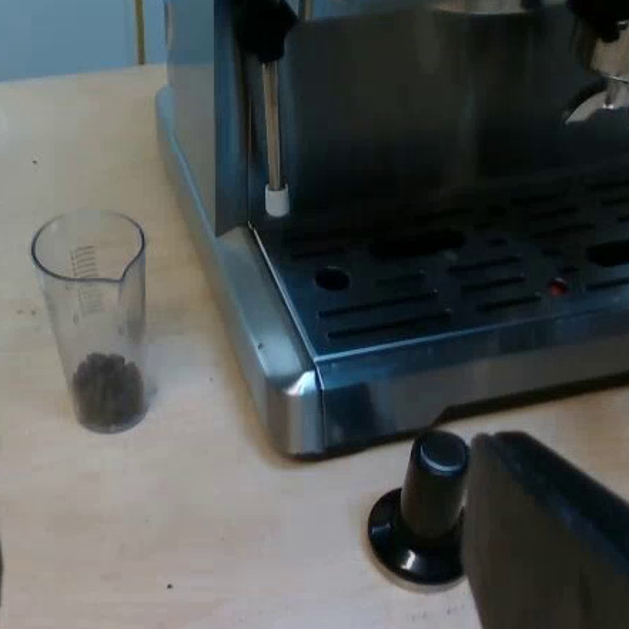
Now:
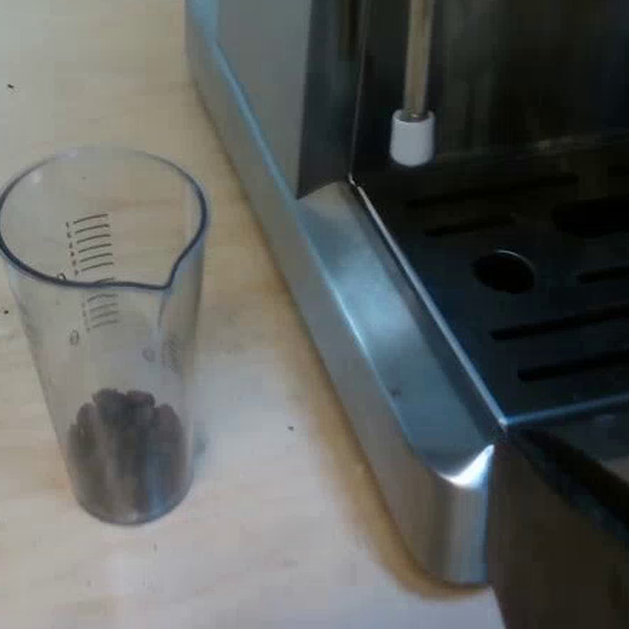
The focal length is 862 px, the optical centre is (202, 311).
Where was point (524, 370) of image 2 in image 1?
[333, 333]
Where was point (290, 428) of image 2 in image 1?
[210, 379]
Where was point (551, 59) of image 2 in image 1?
[367, 151]
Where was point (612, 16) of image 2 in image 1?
[402, 125]
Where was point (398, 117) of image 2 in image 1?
[267, 188]
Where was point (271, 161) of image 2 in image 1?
[202, 214]
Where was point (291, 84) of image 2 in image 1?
[209, 168]
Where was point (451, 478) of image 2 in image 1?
[287, 391]
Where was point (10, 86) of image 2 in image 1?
[34, 161]
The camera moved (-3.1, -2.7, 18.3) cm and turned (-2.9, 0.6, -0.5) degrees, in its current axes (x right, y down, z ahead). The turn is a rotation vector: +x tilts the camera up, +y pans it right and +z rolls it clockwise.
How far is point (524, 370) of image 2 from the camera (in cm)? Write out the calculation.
In image 1: (333, 333)
Lens distortion: small
Corrected for the turn = (333, 333) rotated by (2.9, -0.6, 0.5) degrees = (324, 290)
Disparity in x = 324 - 524 = -200 px
Pixels from centre = 324 - 202 = 122 px
Depth = (focal length * move right - pixels from centre * move ahead) / disparity = (862 * (-3.1) - 122 * 18.3) / (-200) = (-2672.2 - 2232.6) / (-200) = -4904.8 / (-200) = 24.5 cm
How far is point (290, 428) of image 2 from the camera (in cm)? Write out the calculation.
In image 1: (210, 379)
Lens distortion: small
Corrected for the turn = (210, 379) rotated by (2.9, -0.6, 0.5) degrees = (201, 335)
Disparity in y = 335 - 428 = -93 px
Pixels from centre = 335 - 311 = 24 px
Depth = (focal length * move down - pixels from centre * move ahead) / disparity = (862 * (-2.7) - 24 * 18.3) / (-93) = (-2327.4 - 439.2) / (-93) = -2766.6 / (-93) = 29.7 cm
